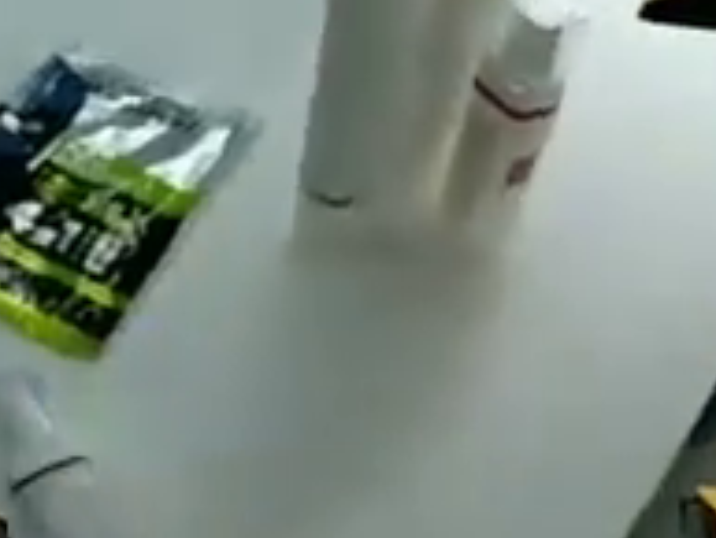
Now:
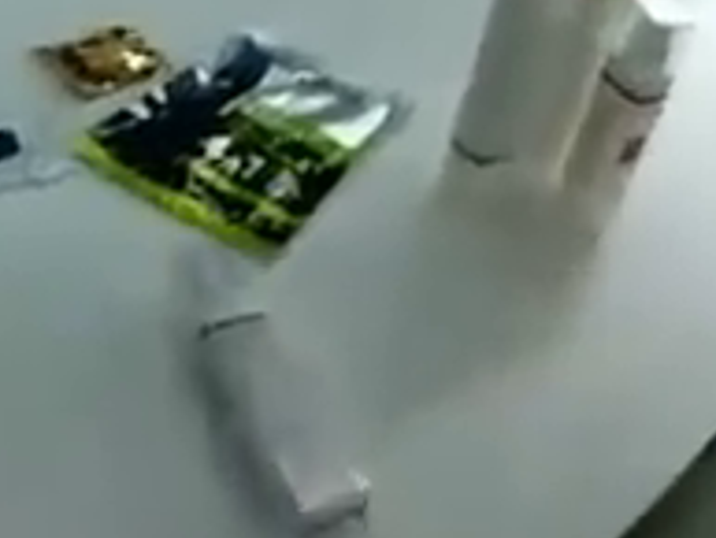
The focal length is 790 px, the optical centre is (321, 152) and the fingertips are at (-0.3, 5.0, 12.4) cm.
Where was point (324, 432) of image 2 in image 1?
out of view
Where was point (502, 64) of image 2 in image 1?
[351, 87]
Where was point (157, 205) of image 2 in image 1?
out of view
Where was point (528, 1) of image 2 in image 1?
[377, 9]
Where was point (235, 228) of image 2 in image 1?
[52, 320]
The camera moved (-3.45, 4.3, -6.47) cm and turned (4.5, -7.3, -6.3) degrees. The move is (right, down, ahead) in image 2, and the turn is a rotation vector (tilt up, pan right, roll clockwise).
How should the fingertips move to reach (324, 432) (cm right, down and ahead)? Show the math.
In image 1: out of view, so can't triangulate
Depth ≈ 24.8 cm
Right of the camera ≈ 0.1 cm
Down from the camera ≈ 9.2 cm
From the fingertips = (right, down, depth) - fingertips = (0.1, 9.2, 24.8) - (-0.3, 5.0, 12.4) = (0.4, 4.2, 12.4) cm
Would the fingertips close on that exact spot? no
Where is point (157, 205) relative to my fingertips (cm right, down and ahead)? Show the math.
In image 1: out of view, so can't triangulate
Depth ≈ 35.9 cm
Right of the camera ≈ -7.6 cm
Down from the camera ≈ 2.5 cm
From the fingertips = (right, down, depth) - fingertips = (-7.6, 2.5, 35.9) - (-0.3, 5.0, 12.4) = (-7.3, -2.5, 23.5) cm
Would the fingertips close on that exact spot? no
